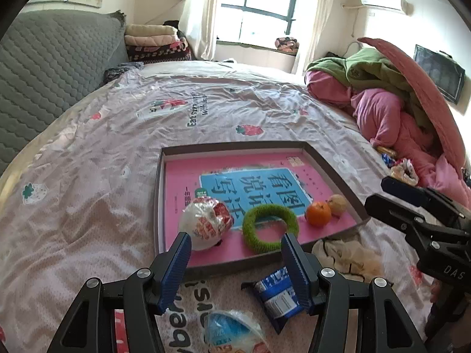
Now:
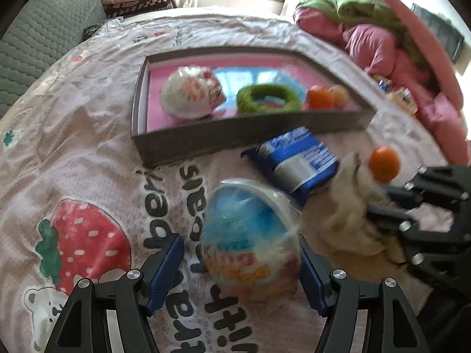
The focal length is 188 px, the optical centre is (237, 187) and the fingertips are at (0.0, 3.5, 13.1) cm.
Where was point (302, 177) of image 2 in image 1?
[283, 310]
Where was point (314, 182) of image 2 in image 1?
[293, 312]
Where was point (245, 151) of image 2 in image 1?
[245, 283]
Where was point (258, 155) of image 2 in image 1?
[254, 289]
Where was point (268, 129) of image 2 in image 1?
[266, 260]
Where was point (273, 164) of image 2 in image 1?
[264, 299]
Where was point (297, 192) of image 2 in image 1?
[279, 319]
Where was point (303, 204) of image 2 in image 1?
[282, 325]
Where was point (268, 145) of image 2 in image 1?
[262, 284]
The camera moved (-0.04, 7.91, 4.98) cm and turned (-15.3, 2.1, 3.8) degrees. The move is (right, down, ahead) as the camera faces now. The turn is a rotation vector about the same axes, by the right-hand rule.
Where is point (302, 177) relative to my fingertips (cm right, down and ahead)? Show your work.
Match in image 1: (283, 310)
Lens distortion: too large to triangulate
Estimated depth ~ 12.8 cm
Right of the camera ~ 4.6 cm
Down from the camera ~ -0.7 cm
Offset = (right, down, depth) - fingertips = (4.6, -0.7, 12.8) - (0.0, 3.5, 13.1) = (4.6, -4.2, -0.3) cm
Would closing now pinch that exact spot? no
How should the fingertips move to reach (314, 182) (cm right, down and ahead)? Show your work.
Match in image 1: (293, 312)
Lens distortion: too large to triangulate
Estimated depth ~ 12.7 cm
Right of the camera ~ 5.5 cm
Down from the camera ~ -0.4 cm
Offset = (right, down, depth) - fingertips = (5.5, -0.4, 12.7) - (0.0, 3.5, 13.1) = (5.5, -3.9, -0.4) cm
Would closing now pinch that exact spot? no
